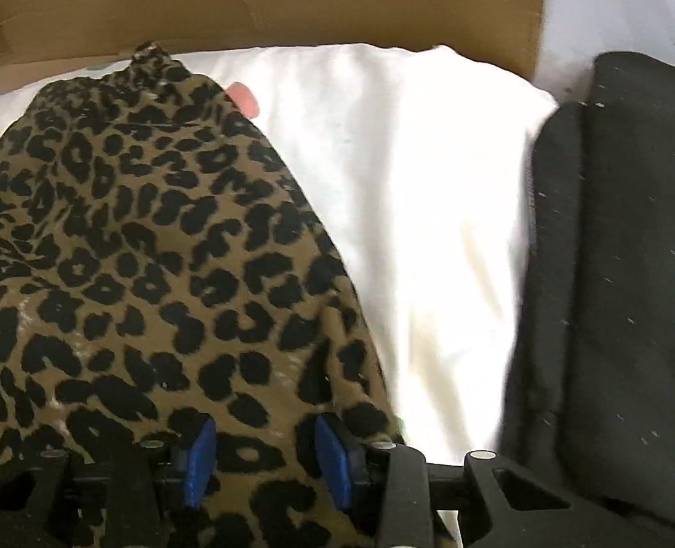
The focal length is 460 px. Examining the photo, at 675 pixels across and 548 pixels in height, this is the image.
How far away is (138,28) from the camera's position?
39.2 centimetres

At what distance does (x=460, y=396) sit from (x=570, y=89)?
24.7cm

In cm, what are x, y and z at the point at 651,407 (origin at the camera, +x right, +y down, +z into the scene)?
(10.0, 3.7, 11.3)

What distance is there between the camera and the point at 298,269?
180 mm

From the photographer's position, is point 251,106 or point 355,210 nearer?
point 355,210

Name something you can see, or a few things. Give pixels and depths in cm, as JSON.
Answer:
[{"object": "black cushion", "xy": [648, 294], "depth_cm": 13.5}, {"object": "leopard-print garment", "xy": [131, 281], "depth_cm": 18.6}]

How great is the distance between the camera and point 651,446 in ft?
0.348

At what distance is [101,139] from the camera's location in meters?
0.226

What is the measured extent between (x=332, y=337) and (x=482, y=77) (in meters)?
0.191

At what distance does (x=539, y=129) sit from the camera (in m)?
0.212

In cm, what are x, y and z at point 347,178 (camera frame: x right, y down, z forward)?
(0.6, -4.6, 21.6)

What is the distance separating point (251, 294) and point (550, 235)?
12.4 centimetres

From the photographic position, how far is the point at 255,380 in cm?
15.8

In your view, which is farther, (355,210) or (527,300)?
(355,210)

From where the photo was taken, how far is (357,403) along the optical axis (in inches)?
5.55

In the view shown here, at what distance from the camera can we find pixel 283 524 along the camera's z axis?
0.128 meters

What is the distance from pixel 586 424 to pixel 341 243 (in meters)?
0.121

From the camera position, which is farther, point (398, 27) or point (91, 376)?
point (398, 27)
